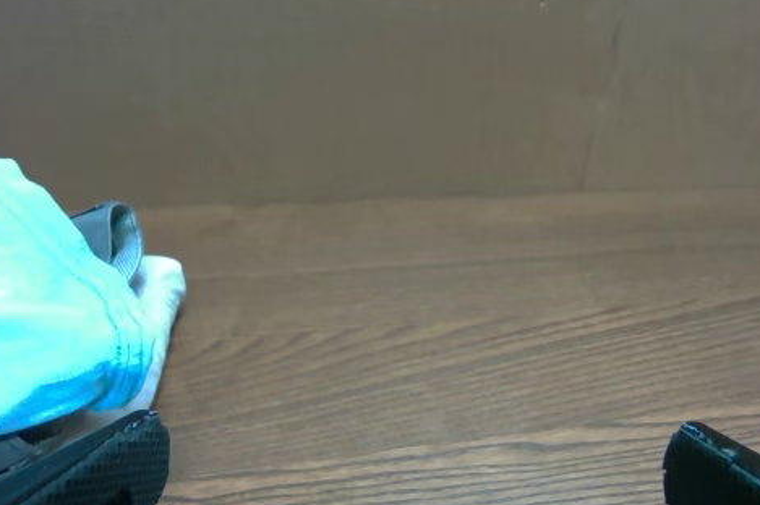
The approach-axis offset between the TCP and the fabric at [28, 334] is 9.8 cm.
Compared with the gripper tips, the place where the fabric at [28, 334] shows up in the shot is higher.
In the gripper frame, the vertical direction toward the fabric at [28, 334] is down.
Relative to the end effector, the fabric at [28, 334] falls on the left.
